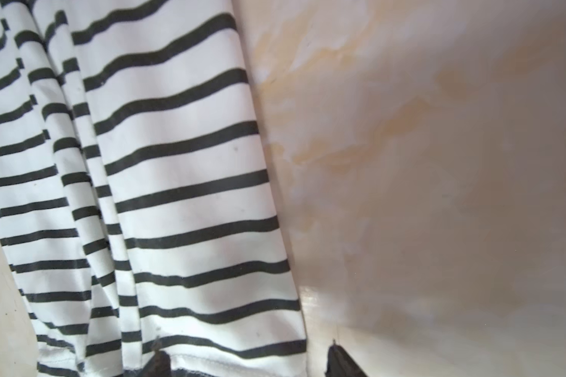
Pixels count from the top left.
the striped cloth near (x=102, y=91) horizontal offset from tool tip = 2.5 inches to the left
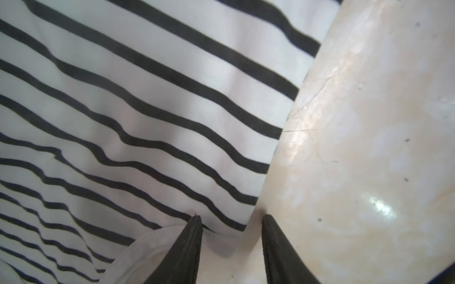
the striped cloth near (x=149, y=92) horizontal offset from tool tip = 1.5 inches to the left
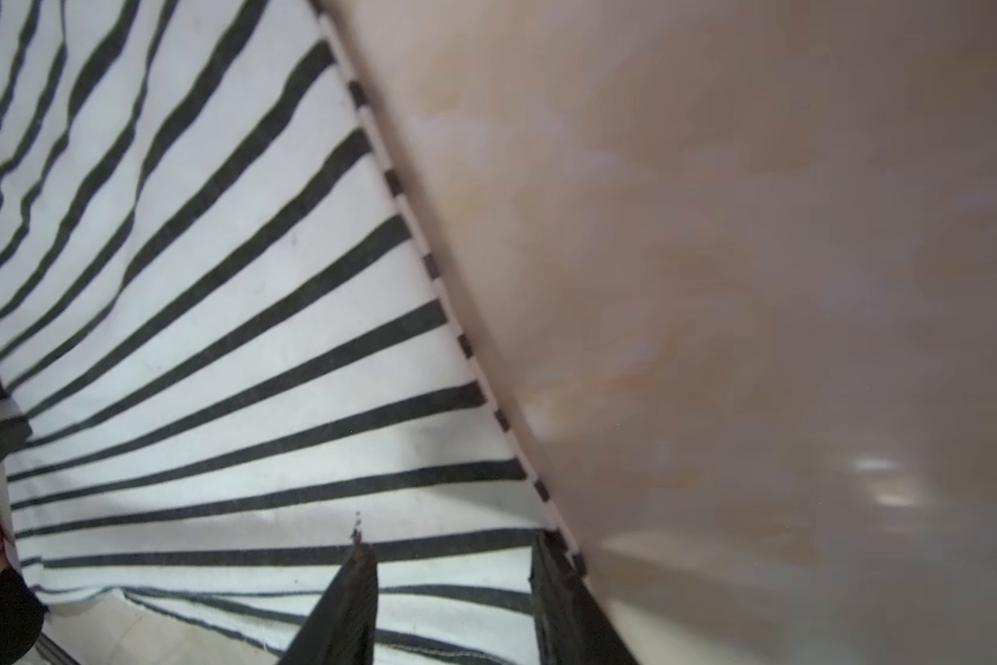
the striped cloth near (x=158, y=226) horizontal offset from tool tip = 3.6 inches to the left
